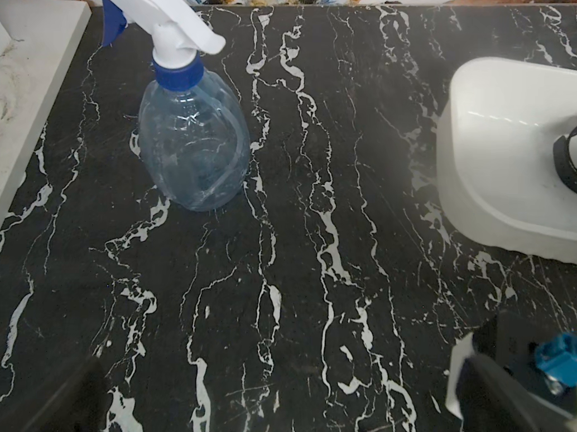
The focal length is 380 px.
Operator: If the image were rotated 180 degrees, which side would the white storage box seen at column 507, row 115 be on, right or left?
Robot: left
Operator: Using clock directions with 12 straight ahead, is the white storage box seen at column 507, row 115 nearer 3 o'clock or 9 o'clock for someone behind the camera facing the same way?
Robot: 3 o'clock
